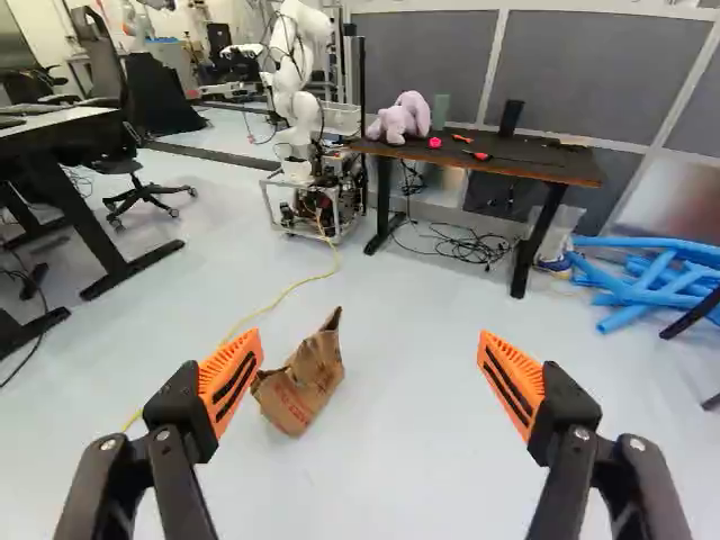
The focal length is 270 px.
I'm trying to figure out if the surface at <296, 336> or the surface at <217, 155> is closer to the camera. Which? The surface at <296, 336>
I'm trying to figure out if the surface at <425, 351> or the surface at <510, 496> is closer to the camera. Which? The surface at <510, 496>
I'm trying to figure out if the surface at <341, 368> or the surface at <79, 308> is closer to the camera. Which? The surface at <341, 368>
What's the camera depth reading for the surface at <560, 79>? 1.27 m
